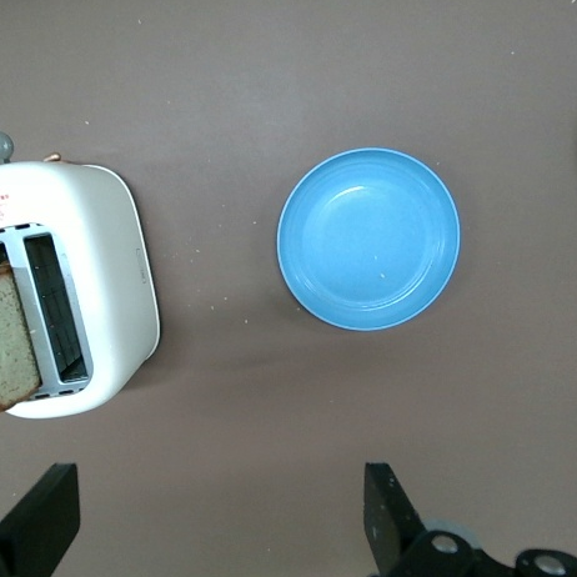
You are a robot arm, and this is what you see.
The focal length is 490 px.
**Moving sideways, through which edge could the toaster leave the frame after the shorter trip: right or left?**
Left

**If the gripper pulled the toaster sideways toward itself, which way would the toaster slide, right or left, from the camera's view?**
Right

